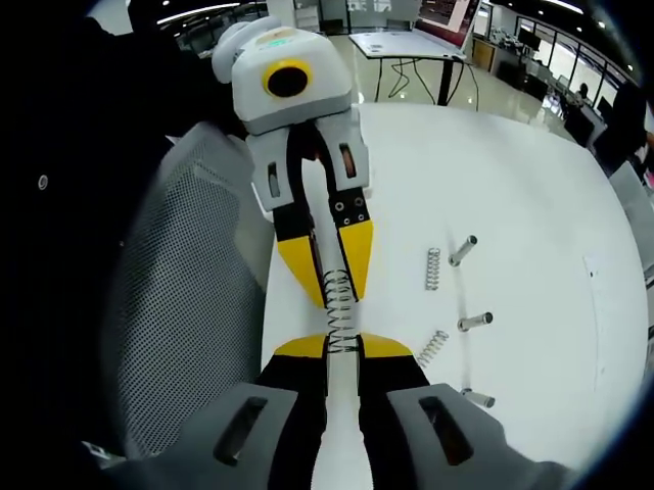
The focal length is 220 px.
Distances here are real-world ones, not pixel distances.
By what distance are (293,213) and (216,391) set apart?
9.11 inches

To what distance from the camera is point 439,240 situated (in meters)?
0.26

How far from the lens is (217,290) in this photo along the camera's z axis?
227 mm

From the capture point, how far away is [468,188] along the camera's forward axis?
0.982 ft

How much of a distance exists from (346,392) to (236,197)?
0.28 metres

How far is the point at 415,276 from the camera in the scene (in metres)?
0.24

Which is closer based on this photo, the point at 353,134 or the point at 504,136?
the point at 353,134

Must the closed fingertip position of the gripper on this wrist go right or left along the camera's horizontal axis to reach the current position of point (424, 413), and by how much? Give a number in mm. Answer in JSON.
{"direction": "right", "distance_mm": 20}

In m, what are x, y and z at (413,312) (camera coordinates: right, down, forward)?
(0.088, 0.079, 0.225)

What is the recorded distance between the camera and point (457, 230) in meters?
0.27

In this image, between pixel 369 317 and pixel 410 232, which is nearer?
pixel 369 317

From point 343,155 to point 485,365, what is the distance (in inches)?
10.51

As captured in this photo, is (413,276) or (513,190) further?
(513,190)

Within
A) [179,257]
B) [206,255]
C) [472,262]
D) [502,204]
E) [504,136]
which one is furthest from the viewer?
[504,136]

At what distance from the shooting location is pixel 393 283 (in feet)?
0.80

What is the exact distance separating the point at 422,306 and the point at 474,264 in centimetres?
9.4

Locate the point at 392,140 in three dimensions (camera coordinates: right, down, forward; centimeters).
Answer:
(10.9, -19.5, 37.1)

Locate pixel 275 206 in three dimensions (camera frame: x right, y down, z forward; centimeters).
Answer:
(-3.9, -2.3, 13.6)

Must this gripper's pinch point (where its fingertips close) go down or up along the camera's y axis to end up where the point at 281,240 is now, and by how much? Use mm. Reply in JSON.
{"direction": "up", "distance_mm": 63}

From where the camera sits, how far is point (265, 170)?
135mm

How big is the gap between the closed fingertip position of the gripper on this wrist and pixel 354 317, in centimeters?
10.7

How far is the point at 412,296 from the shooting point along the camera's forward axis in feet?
0.77

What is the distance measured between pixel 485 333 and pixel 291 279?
251 millimetres

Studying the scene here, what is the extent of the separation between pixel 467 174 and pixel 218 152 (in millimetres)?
392

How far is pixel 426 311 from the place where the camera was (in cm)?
22.2

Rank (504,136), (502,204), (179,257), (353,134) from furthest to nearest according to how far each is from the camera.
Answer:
(504,136) > (502,204) > (179,257) > (353,134)

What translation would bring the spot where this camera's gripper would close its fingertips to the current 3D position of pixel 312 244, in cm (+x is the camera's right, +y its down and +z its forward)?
(-1.8, -6.1, 0.9)
